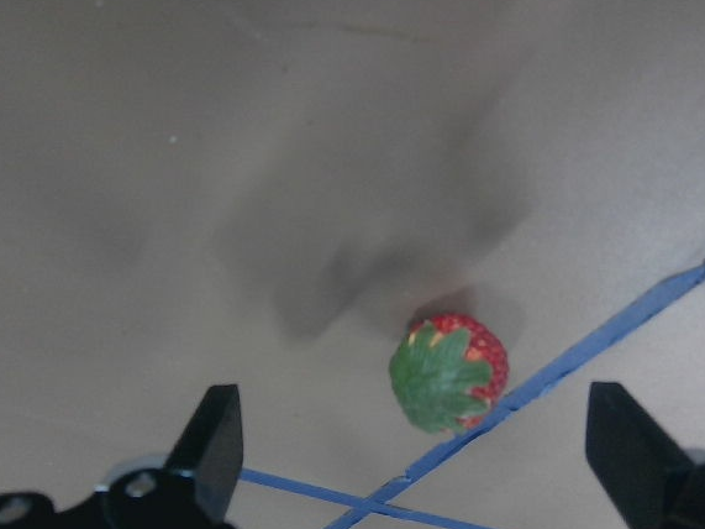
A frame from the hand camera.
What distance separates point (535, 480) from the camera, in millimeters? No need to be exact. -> 234
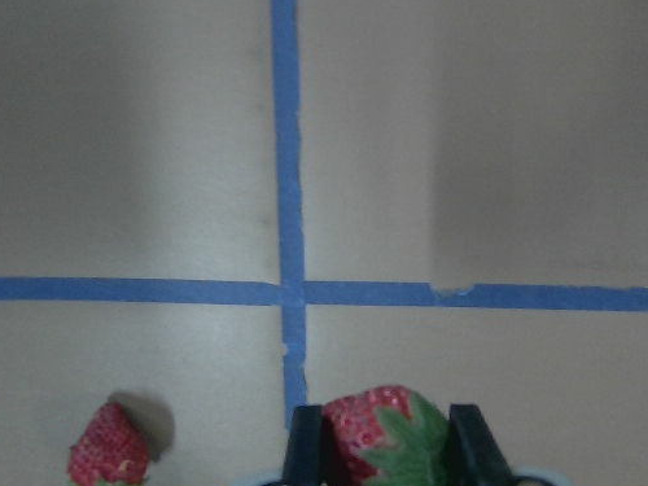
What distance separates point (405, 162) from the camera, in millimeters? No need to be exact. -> 221
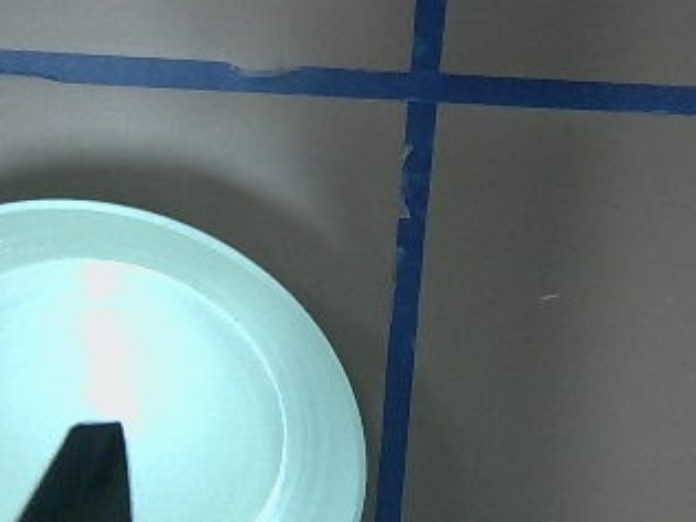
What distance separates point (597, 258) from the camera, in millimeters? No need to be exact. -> 358
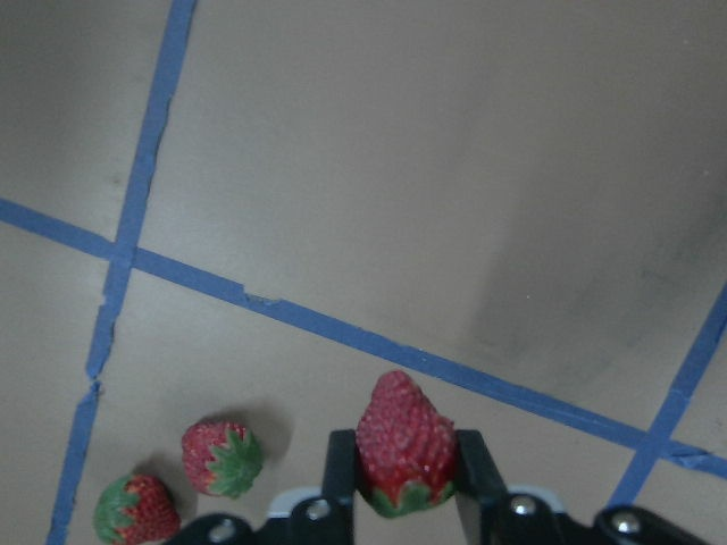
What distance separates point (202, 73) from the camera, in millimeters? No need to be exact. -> 206
